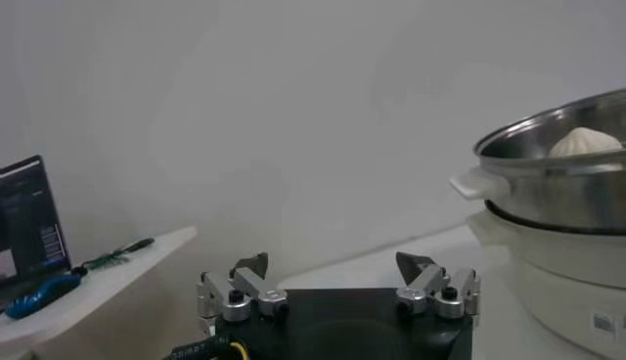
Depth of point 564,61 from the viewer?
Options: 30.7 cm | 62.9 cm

62.9 cm

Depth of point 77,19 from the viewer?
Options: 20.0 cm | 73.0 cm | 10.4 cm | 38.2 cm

73.0 cm

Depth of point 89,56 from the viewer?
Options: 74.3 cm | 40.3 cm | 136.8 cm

74.3 cm

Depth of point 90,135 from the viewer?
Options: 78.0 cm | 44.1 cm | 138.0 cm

78.0 cm

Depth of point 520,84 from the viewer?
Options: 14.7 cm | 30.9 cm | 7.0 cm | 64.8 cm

64.8 cm

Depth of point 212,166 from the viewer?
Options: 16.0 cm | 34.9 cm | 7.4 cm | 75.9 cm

75.9 cm

